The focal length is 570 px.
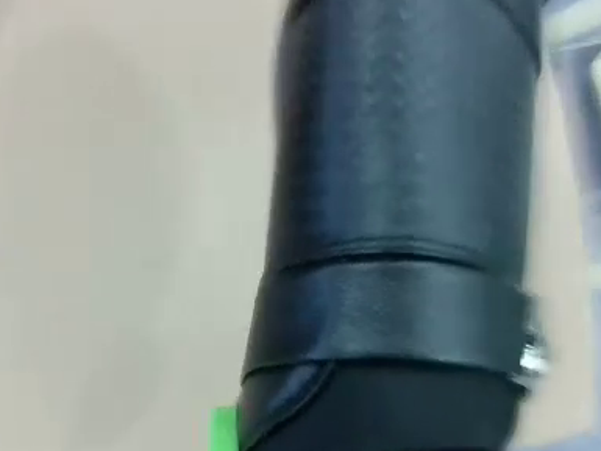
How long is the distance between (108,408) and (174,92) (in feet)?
0.692

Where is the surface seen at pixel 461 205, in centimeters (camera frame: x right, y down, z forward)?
(3.3, -0.5, 11.4)

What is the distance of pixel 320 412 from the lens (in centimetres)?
10.5

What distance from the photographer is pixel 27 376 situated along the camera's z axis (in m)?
0.347

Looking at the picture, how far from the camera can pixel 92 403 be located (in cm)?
35.0

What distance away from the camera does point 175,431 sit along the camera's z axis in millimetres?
352

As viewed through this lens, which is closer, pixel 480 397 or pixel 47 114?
pixel 480 397

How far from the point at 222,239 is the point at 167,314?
0.059 m

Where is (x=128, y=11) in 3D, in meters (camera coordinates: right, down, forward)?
(-0.105, -0.138, 0.332)

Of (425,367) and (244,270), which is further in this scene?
(244,270)

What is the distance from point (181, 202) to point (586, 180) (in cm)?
117.9

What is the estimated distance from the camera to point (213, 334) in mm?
348

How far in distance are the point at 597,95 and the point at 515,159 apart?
1.192 meters

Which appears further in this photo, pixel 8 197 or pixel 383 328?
pixel 8 197

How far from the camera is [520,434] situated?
359 mm

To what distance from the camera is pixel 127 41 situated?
334 mm

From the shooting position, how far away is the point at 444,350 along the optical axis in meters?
0.105

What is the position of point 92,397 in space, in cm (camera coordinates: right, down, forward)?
(-13.8, 11.4, 34.9)

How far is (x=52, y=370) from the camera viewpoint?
1.139ft

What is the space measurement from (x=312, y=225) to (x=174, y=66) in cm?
25.2

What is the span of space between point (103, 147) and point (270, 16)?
0.132 metres
